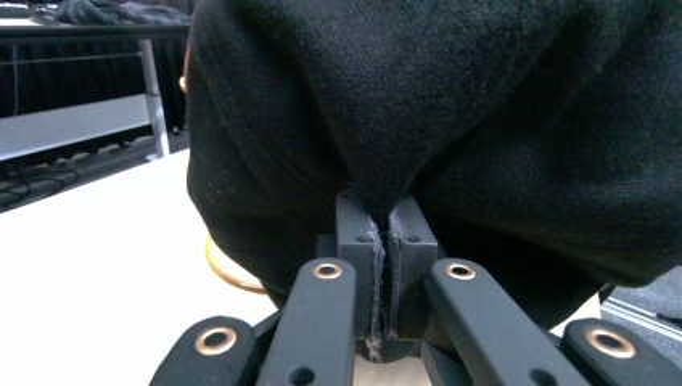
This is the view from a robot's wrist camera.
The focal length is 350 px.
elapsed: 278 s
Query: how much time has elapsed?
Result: 278 s
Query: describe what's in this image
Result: A dark gripper with its fingers together is up against a large piece of black fabric above a white table, with a metal-framed table and dark curtain in the background.
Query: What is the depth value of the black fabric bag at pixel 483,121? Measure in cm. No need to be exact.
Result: approximately 9 centimetres
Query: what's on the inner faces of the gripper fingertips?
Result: greyish, frayed-looking fuzz
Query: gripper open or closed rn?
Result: closed, or very nearly
